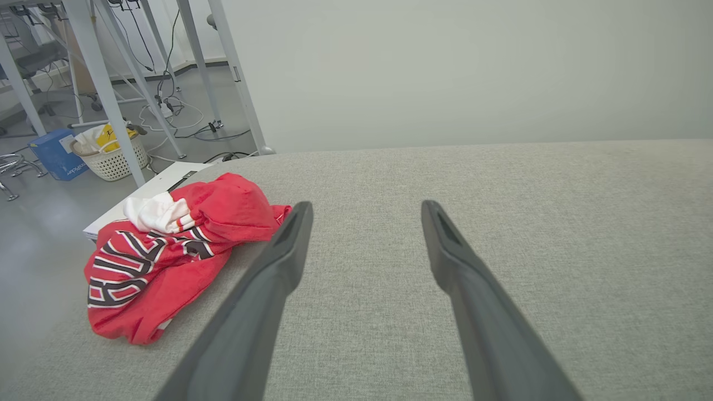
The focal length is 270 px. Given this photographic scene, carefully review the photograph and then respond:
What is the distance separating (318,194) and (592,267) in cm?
29.5

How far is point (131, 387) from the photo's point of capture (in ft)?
0.66

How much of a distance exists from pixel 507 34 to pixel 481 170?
0.34 metres

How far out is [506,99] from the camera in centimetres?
60.1

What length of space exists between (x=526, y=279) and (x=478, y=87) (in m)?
0.49

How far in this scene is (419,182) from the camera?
359 millimetres

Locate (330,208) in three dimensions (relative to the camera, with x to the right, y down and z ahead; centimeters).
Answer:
(-3.0, 2.1, 33.2)

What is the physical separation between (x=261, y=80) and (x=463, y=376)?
66.7cm

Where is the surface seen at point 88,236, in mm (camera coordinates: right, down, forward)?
(-673, 114, 658)

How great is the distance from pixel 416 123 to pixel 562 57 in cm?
31.9

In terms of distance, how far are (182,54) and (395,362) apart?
327.1cm

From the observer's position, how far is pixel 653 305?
20.6 cm

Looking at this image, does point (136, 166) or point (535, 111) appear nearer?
point (535, 111)

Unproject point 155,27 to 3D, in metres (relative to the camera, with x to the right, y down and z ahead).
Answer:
(-1.438, -1.184, 1.882)

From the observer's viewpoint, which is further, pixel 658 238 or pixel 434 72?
pixel 434 72

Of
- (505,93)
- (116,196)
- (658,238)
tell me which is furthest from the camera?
(116,196)

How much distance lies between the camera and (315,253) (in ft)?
0.92

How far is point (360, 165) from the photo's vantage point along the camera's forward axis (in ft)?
1.36

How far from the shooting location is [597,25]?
19.42 inches

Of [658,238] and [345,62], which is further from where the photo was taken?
[345,62]

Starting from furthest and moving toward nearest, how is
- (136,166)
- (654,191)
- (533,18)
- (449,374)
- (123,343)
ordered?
(136,166) > (533,18) > (654,191) > (123,343) > (449,374)

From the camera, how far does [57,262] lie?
2.704 feet

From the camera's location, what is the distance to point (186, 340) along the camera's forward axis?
0.22 meters
